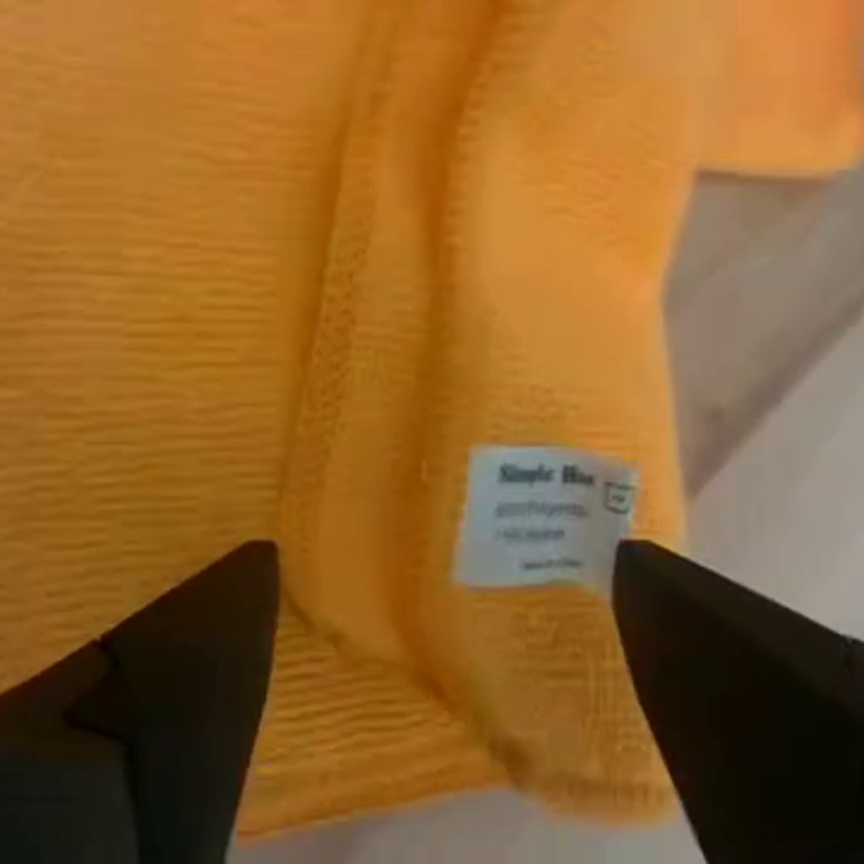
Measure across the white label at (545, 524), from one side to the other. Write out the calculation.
True size ≈ 2.0 cm
Edge pixels: (543, 584), (548, 448)
Apparent size = √((548 − 543)² + (584 − 448)²) = 136 px
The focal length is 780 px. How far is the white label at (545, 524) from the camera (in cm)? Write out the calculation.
Distance from the camera = focal length × true size ÷ apparent size = 780 × 2.0 ÷ 136 = 11.5 cm
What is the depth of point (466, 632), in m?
0.114
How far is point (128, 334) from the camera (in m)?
0.110
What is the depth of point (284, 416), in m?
0.119
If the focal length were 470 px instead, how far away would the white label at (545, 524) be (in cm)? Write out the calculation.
Distance from the camera = focal length × true size ÷ apparent size = 470 × 2.0 ÷ 136 = 6.9 cm
